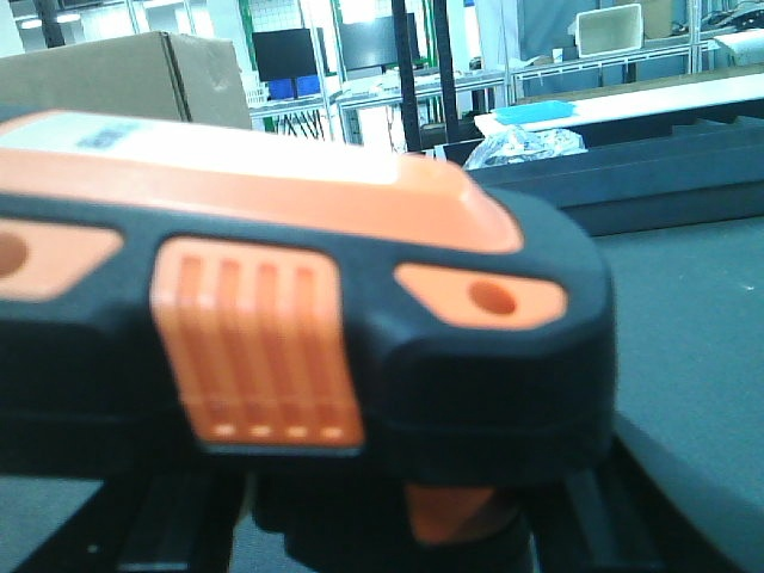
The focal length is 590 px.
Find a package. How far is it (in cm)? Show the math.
Position in the image: (510, 146)
Opposite edges: (473, 150), (578, 134)
Size in the image = √((578 - 473)² + (150 - 134)²) = 106 px
Actual size ≈ 25.9 cm
Depth = focal length × actual size / size in the image = 590 × 25.9 / 106 = 144.2 cm
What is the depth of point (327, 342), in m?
0.06
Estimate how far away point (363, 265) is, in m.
0.07
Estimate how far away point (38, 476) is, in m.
0.07
